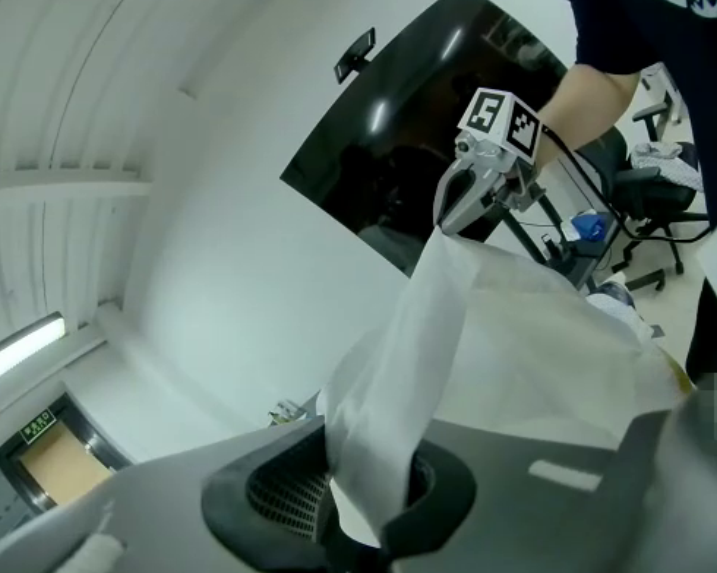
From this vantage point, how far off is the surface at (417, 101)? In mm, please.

Roughly 609 millimeters

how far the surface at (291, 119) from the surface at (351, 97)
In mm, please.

Roughly 566 millimeters

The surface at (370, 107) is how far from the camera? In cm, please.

Roughly 62.0 centimeters

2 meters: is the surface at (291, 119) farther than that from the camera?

No

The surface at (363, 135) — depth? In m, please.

Roughly 0.647 meters

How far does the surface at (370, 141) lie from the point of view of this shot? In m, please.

Roughly 0.652 meters

